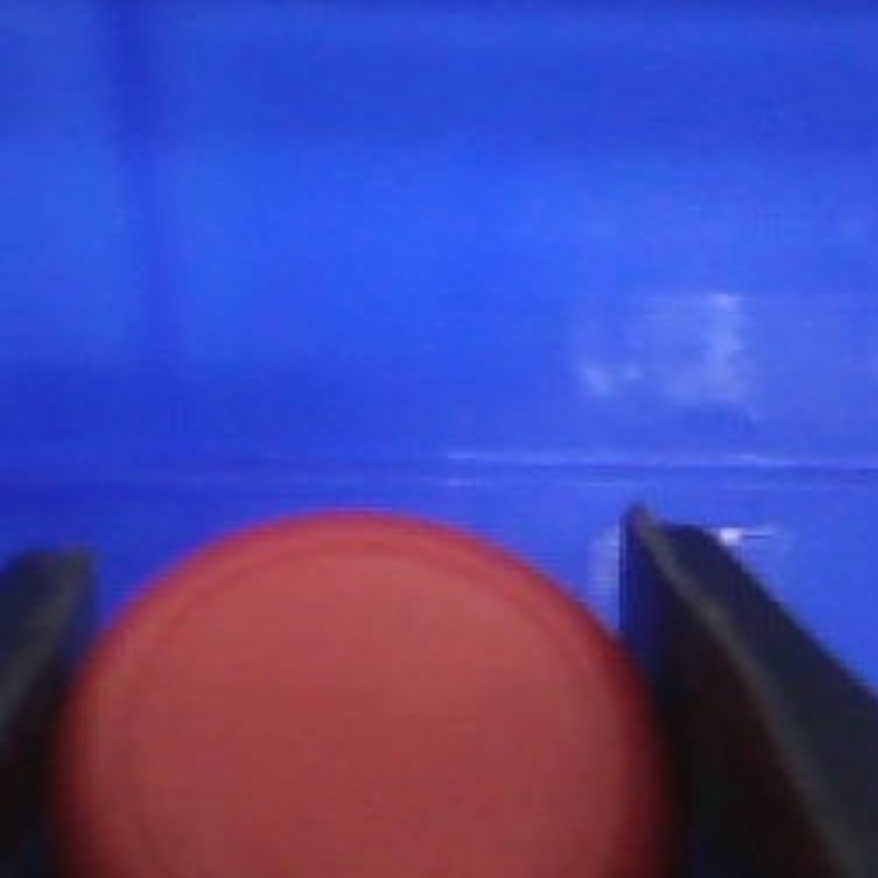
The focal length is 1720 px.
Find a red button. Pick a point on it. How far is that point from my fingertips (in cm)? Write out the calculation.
Where the fingertips would meet: at (369, 671), depth ~ 11.7 cm
Red button: at (362, 778), depth ~ 9.4 cm
Forward = object depth - fingertip depth = 9.4 - 11.7 = -2.3 cm
Right of the fingertips ~ -0.1 cm
Down from the fingertips ~ 0.0 cm
Distance = sqrt(forward**2 + right**2 + down**2) = sqrt((-2.3)**2 + (-0.1)**2 + 0.0**2) = 2.3 cm
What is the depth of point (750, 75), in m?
0.187
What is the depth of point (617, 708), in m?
0.097
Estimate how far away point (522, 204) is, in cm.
20.8
